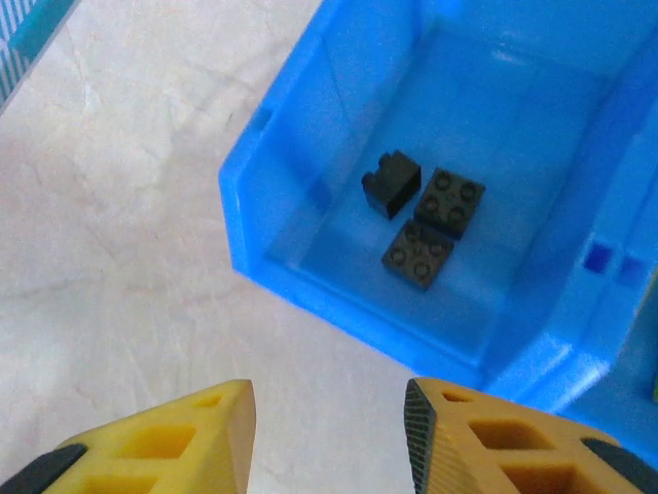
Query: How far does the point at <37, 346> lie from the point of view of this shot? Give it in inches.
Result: Depth: 12in.
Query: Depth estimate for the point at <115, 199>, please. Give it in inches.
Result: 13in or so.
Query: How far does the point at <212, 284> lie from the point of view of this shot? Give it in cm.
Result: Somewhere near 29cm.
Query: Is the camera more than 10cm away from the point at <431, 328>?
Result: yes
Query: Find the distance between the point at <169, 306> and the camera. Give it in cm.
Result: About 29cm from the camera.
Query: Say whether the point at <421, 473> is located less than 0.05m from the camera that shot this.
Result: no
